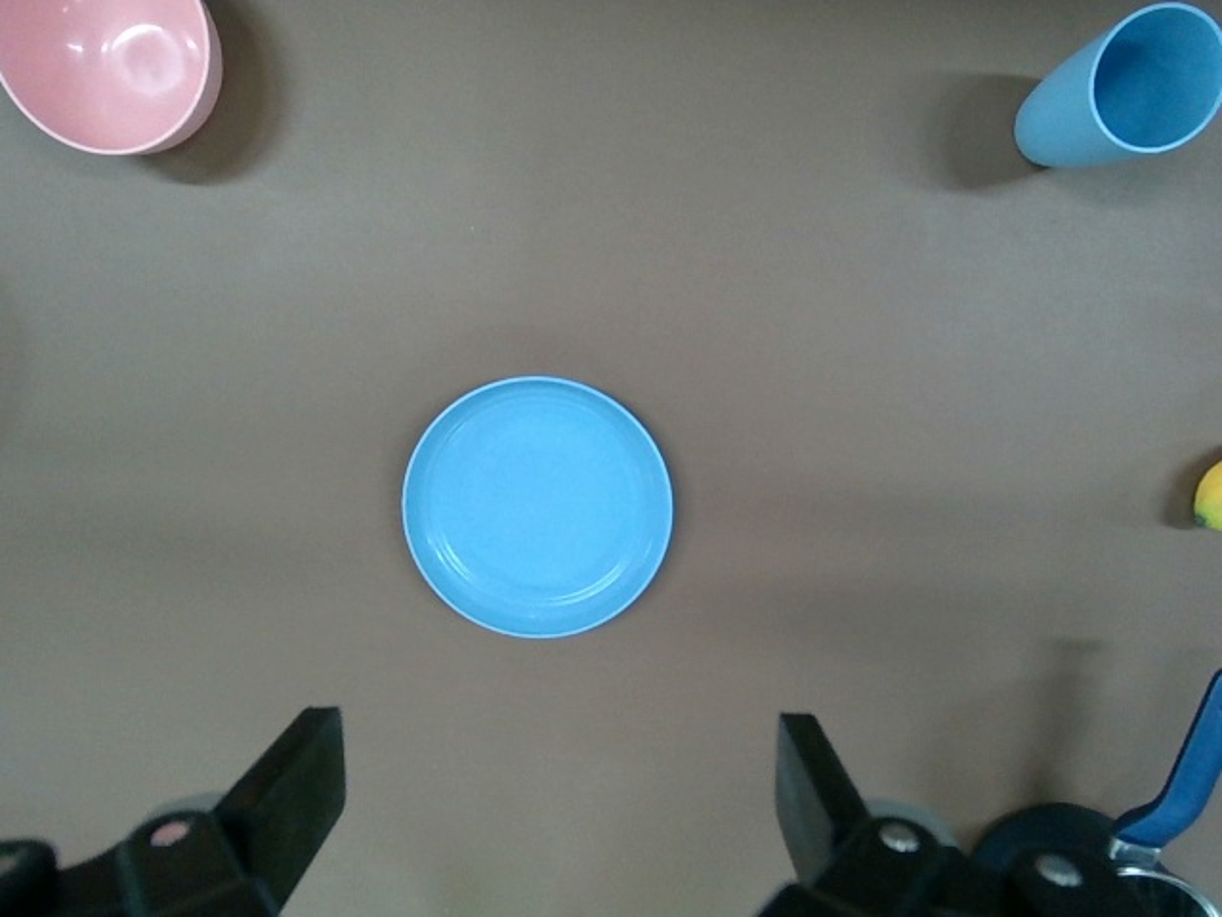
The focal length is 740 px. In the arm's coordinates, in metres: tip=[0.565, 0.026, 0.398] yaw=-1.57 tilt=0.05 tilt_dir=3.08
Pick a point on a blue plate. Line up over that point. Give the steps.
Blue plate: at (537, 486)
Spot straight below the gripper: (597, 454)
Error right in the picture ≈ -0.046 m
Error up in the picture ≈ -0.024 m
Picture right, in the arm's axes = (cos(yaw), sin(yaw)) = (cos(-1.57), sin(-1.57)) = (0.001, -1.000)
Picture up, in the arm's axes = (-sin(yaw), cos(yaw)) = (1.000, 0.001)
Move = error right × picture right + error up × picture up = -0.046 × (0.001, -1.000) + (-0.024) × (1.000, 0.001) = (-0.024, 0.046) m
Target = tip + move = (0.565, 0.026) + (-0.024, 0.046) = (0.541, 0.072) m
Distance to move = √((-0.024)² + 0.046²) = 0.052 m
Lined up already (within 0.02 m)? 0.052 ≥ 0.02, so no
